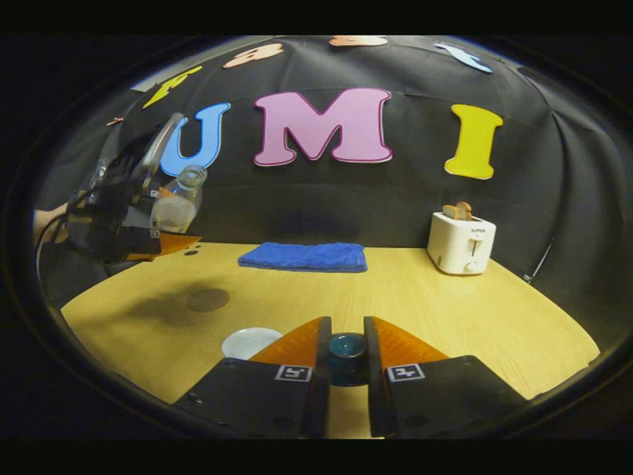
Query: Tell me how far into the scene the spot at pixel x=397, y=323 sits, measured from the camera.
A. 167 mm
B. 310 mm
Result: B
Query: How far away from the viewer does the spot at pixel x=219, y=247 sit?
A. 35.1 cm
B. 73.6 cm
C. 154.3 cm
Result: B
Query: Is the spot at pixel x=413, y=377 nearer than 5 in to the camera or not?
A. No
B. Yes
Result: B
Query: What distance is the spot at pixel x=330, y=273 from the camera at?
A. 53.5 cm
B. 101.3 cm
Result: A
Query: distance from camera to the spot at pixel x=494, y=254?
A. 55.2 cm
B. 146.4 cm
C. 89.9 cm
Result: A
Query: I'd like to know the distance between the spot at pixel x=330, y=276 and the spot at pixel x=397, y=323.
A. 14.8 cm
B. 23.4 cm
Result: B
